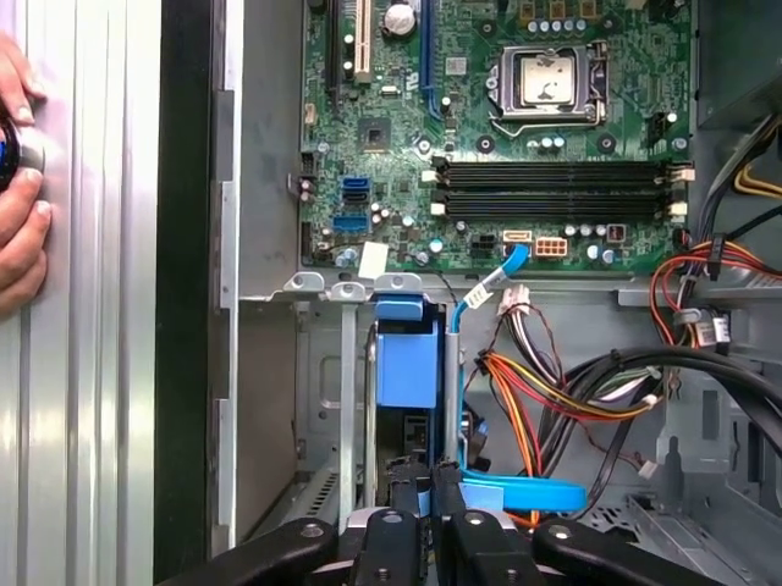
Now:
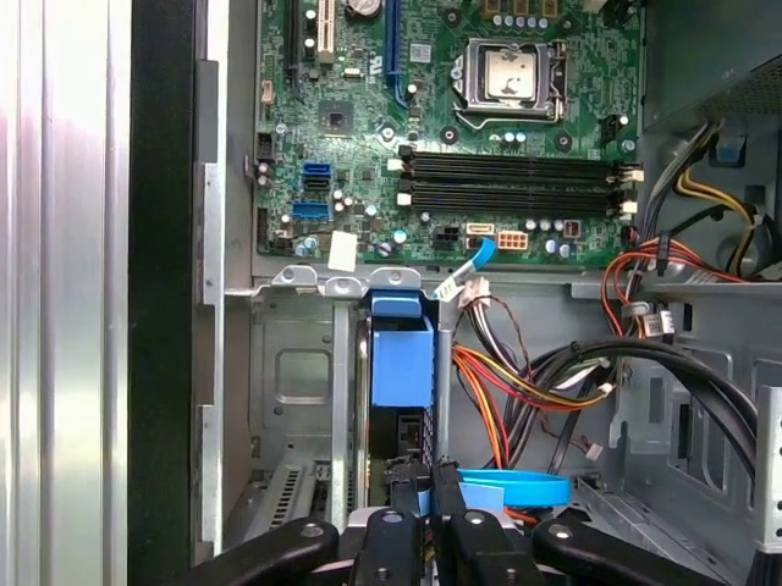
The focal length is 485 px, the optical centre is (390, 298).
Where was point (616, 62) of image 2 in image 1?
[664, 58]
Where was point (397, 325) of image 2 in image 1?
[403, 328]
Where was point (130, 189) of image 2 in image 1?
[157, 207]
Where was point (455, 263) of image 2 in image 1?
[491, 270]
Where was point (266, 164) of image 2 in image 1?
[309, 181]
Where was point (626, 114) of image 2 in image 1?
[675, 111]
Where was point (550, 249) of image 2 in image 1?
[592, 255]
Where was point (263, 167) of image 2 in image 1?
[305, 184]
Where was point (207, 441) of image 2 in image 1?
[222, 432]
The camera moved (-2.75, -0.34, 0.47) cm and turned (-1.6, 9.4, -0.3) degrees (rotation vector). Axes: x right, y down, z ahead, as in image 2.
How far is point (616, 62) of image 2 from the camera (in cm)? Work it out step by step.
In image 1: (664, 58)
Lens distortion: small
With the camera's turn undone = (664, 58) rotated by (1.6, -9.4, 0.3) degrees = (571, 61)
Disparity in x = 571 − 616 = -45 px
Pixels from centre = 571 − 390 = 181 px
Depth = (focal length × move right − pixels from centre × move ahead) / disparity = (485 × (-2.75) − 181 × 0.47) / (-45) = (-1333.75 − 85.07) / (-45) = -1418.82 / (-45) = 31.5 cm
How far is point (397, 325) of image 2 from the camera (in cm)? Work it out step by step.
In image 1: (403, 328)
Lens distortion: small
With the camera's turn undone = (403, 328) rotated by (1.6, -9.4, 0.3) degrees = (323, 314)
Disparity in x = 323 − 397 = -74 px
Pixels from centre = 323 − 390 = -67 px
Depth = (focal length × move right − pixels from centre × move ahead) / disparity = (485 × (-2.75) − (-67) × 0.47) / (-74) = (-1333.75 − (-31.49)) / (-74) = -1302.26 / (-74) = 17.6 cm
